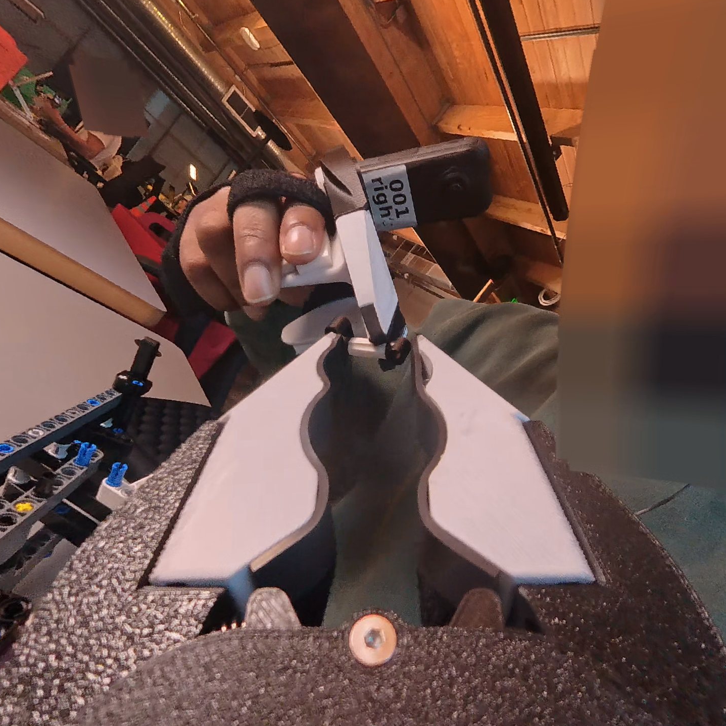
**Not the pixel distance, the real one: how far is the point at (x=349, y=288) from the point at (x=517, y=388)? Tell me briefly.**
Roughly 0.157 meters in a straight line.

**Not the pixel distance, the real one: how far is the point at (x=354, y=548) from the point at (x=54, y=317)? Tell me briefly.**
Roughly 0.381 meters in a straight line.

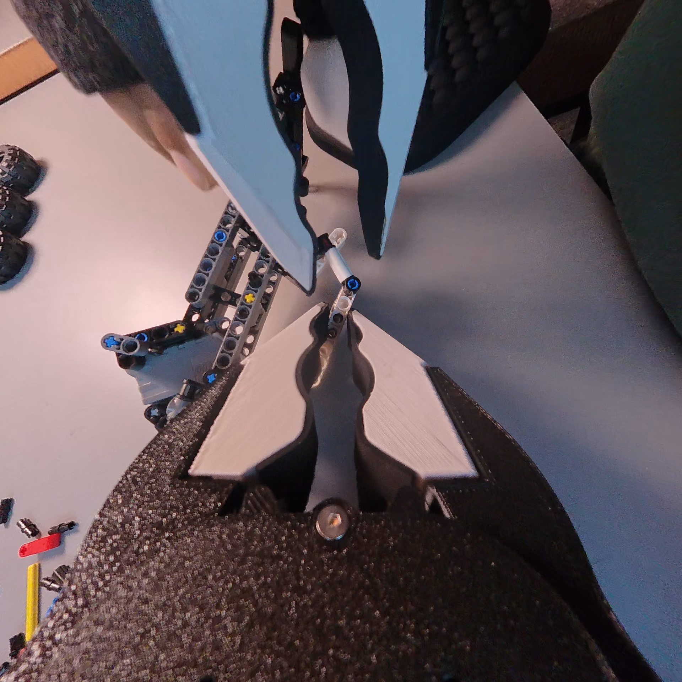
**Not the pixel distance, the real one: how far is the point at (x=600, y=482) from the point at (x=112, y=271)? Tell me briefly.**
Roughly 0.365 meters in a straight line.

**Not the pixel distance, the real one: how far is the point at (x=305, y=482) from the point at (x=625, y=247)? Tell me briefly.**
Roughly 0.220 meters in a straight line.

